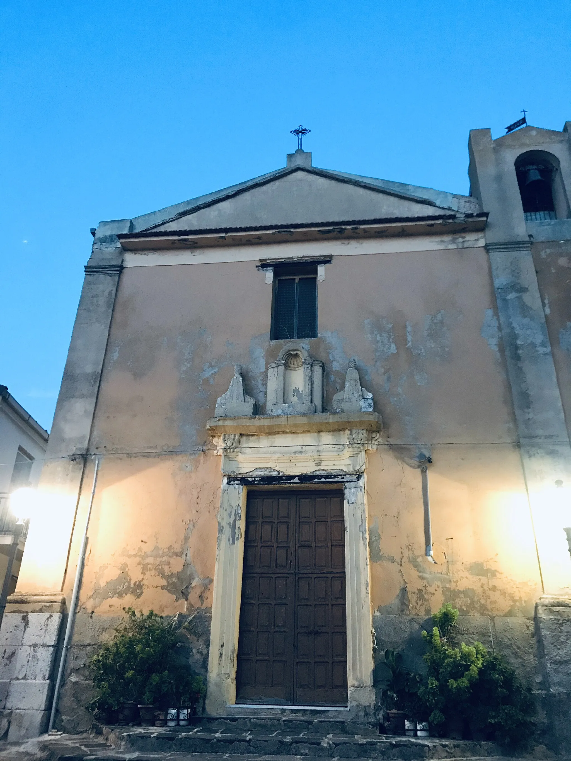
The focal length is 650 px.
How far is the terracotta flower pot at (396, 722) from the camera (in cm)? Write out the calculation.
Edge pixels: (395, 710), (395, 735)
True size: about 27.7 cm
Apparent size = 735 - 710 = 25 px
Distance = focal length * true size / apparent size = 650 * 27.7 / 25 = 720.2 cm
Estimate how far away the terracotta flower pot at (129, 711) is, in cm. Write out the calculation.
Edge pixels: (128, 701), (128, 724)
True size: about 26.7 cm
Apparent size = 724 - 701 = 23 px
Distance = focal length * true size / apparent size = 650 * 26.7 / 23 = 754.6 cm
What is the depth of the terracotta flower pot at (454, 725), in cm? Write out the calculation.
Edge pixels: (455, 715), (455, 739)
True size: about 26.4 cm
Apparent size = 739 - 715 = 24 px
Distance = focal length * true size / apparent size = 650 * 26.4 / 24 = 715.0 cm
